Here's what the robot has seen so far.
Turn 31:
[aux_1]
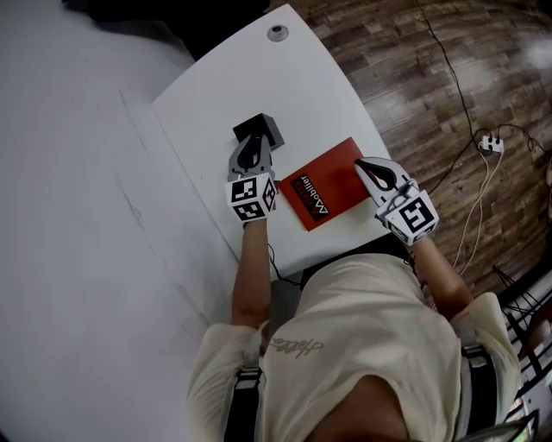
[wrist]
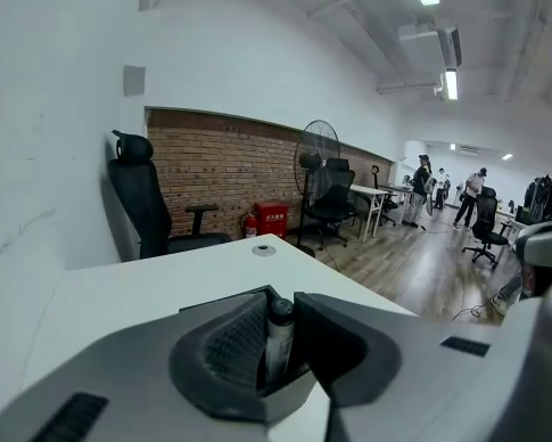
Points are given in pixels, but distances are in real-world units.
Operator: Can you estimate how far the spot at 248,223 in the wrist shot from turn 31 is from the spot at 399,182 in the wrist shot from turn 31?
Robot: About 4.65 m.
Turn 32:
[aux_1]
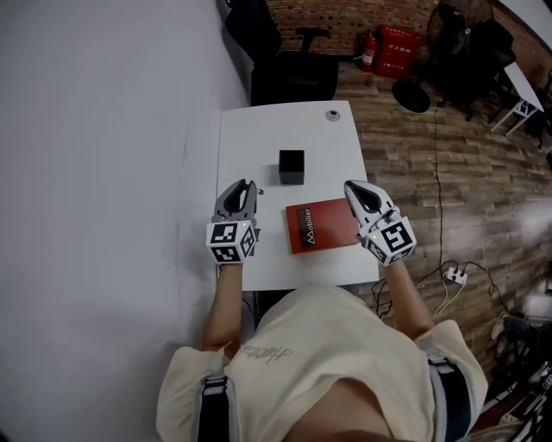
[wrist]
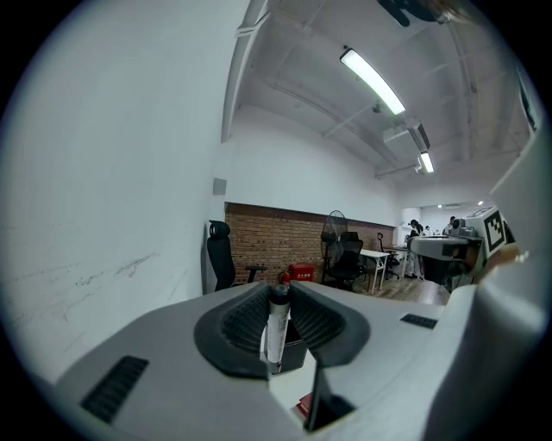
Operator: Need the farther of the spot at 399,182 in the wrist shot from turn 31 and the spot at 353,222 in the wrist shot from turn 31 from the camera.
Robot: My answer is the spot at 399,182 in the wrist shot from turn 31.
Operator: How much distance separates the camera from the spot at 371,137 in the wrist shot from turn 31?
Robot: 2.82 m.
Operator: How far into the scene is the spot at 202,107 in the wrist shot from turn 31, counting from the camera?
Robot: About 1.17 m.
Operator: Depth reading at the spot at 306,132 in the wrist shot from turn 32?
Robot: It's 2.11 m away.
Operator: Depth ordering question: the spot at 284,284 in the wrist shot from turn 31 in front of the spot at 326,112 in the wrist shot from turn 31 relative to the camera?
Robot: yes
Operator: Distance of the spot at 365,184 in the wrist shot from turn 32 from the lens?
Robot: 2.79 m from the camera.
